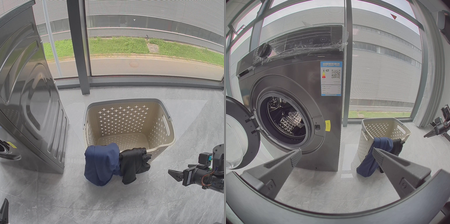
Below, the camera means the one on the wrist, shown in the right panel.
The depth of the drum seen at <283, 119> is 0.596 m.
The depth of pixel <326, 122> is 0.290 m.
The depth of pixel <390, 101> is 1.073 m.
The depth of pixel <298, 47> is 0.166 m.
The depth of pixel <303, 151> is 0.393 m.
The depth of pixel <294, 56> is 0.182 m.
